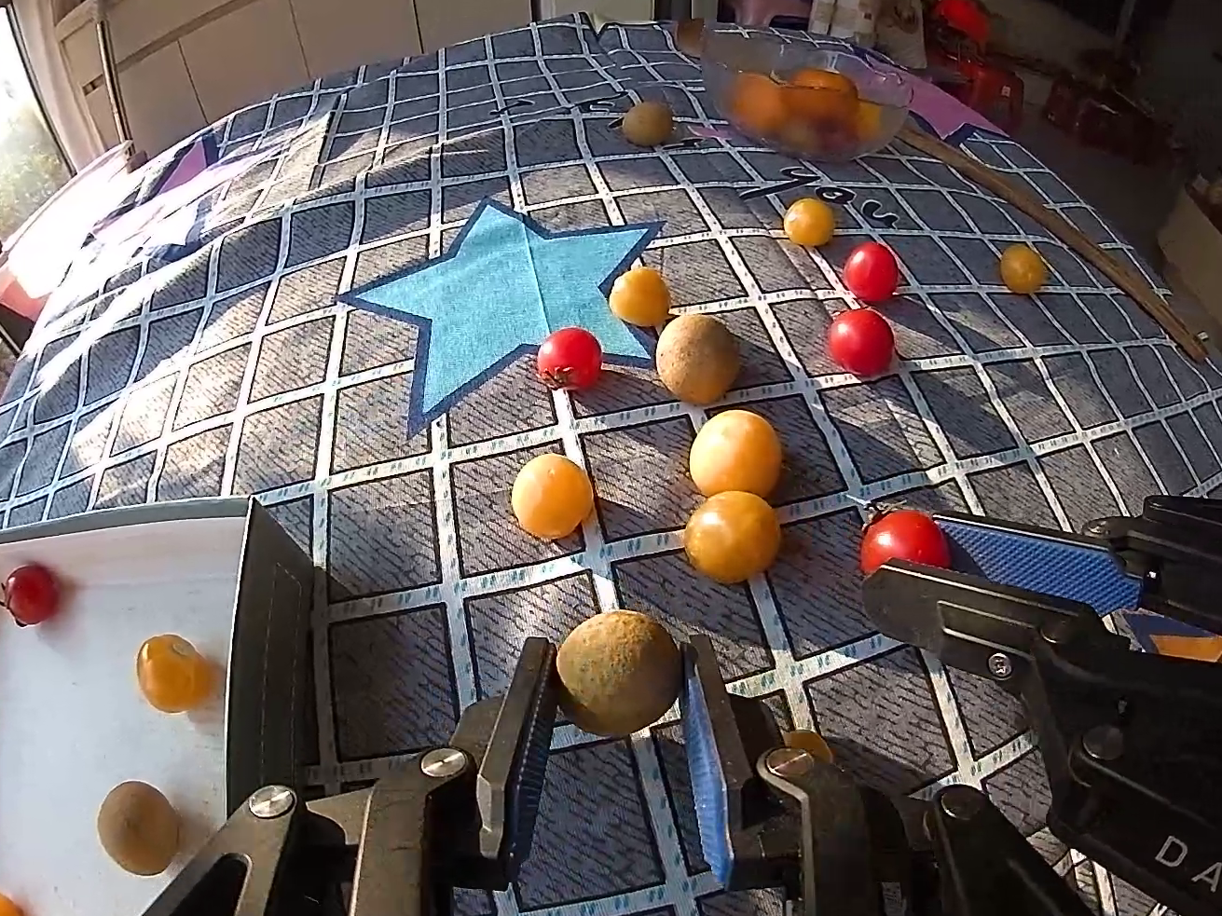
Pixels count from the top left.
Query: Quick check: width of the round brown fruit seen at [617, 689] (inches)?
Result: Looks like 0.9 inches.
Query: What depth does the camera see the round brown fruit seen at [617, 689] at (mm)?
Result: Its depth is about 103 millimeters.
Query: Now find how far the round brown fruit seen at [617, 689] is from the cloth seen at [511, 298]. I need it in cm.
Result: Straight line: 15.3 centimeters.
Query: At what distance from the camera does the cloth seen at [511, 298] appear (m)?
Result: The depth is 0.201 meters.
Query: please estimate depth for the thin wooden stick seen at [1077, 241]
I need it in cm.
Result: About 24.1 centimeters from the camera.
